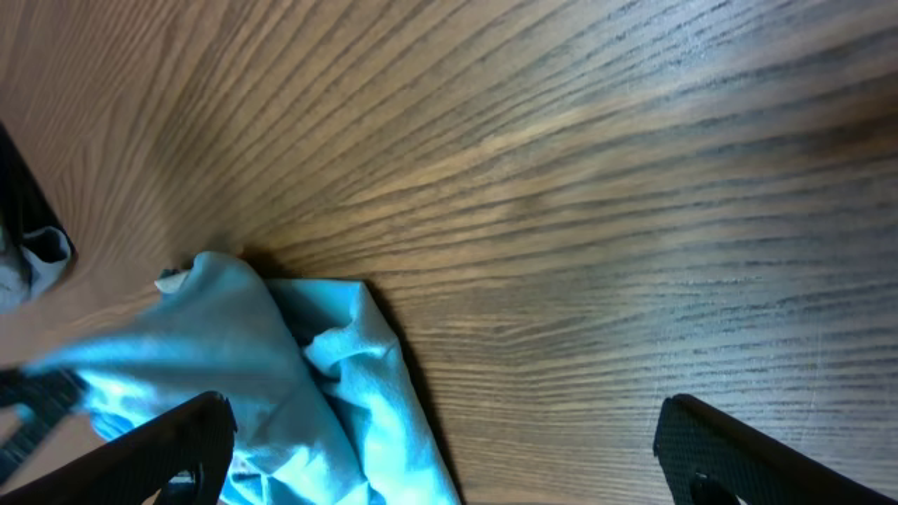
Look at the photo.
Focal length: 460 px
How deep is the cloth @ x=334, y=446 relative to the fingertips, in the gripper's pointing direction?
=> ~8.9cm.
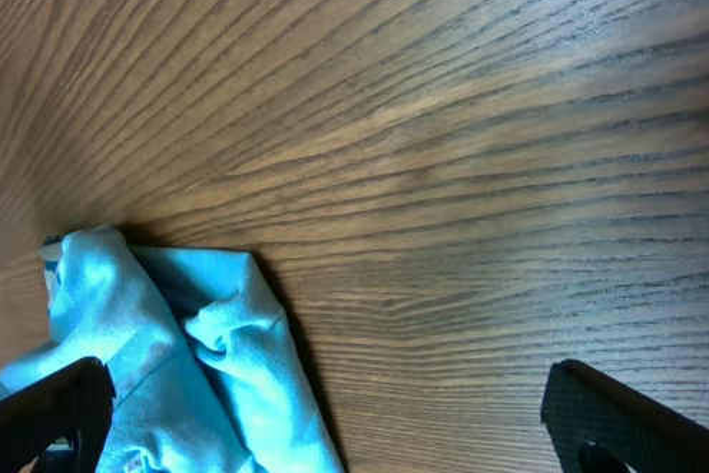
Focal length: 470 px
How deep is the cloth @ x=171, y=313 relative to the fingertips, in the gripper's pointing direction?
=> ~12.0cm.
